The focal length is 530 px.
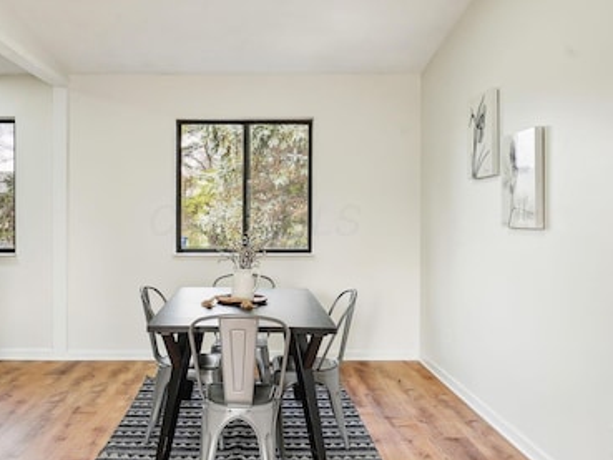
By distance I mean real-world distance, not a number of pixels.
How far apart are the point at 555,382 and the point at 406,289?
2109 mm

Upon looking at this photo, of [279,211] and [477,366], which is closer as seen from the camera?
[477,366]

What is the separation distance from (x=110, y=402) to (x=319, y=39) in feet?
9.91

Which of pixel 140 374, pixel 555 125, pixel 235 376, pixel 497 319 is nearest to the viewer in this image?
pixel 235 376

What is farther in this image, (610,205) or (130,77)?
(130,77)

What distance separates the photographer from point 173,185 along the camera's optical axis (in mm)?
4482

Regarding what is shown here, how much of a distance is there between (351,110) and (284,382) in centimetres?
283

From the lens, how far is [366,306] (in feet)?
15.4

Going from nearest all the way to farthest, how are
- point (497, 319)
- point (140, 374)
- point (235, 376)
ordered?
point (235, 376)
point (497, 319)
point (140, 374)

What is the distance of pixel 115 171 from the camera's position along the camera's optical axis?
4.42 m

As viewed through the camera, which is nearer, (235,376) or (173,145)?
(235,376)

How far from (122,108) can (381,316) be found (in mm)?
2874

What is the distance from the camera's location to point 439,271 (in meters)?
4.29

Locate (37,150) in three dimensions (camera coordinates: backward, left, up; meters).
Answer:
(-4.36, 2.32, 0.69)

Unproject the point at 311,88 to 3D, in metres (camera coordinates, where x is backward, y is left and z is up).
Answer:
(-4.61, -0.03, 1.23)

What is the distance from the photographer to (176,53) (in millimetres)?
4157

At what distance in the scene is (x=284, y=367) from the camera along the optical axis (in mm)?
2300

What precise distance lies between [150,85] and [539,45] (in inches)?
120

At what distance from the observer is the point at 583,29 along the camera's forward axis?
8.02 feet

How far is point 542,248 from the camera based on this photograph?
2780 mm

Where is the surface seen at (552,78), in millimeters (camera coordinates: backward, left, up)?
(-2690, -1176, 734)

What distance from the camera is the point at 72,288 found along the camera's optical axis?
4.41 meters

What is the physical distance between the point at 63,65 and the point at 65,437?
2932mm
